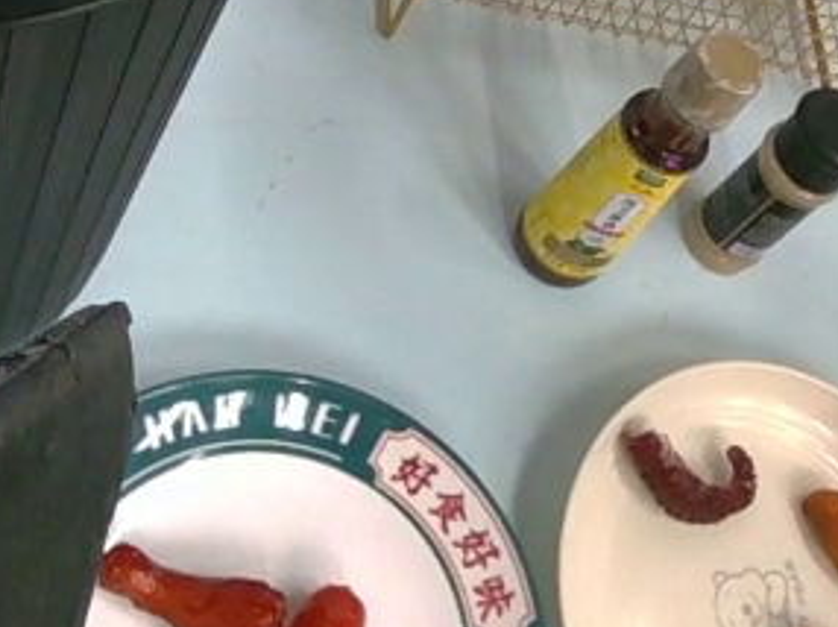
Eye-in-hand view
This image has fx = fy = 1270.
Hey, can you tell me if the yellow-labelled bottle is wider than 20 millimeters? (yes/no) yes
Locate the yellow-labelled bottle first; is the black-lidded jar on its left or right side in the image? right
